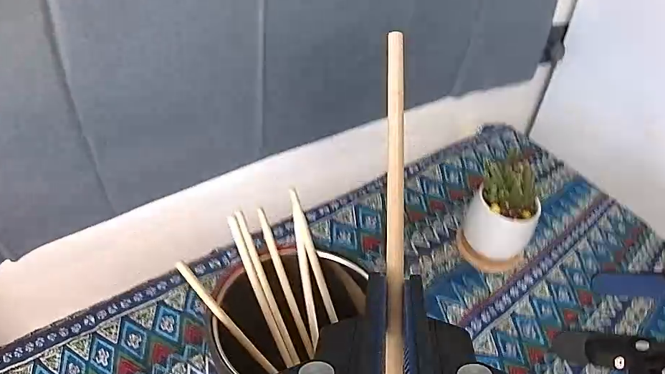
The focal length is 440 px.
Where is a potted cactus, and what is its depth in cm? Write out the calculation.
Pixel: (501, 218)
Endpoints: (484, 258), (527, 161)
Span in the image = √((527 - 484)² + (258 - 161)²) = 106 px
Real span ≈ 11.5 cm
Distance from the camera = focal length · real span / span in the image = 440 · 11.5 / 106 = 47.7 cm
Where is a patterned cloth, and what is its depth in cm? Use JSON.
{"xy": [115, 357], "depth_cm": 31.4}
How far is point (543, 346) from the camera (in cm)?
40.2
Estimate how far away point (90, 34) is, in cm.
30.2
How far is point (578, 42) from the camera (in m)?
0.83
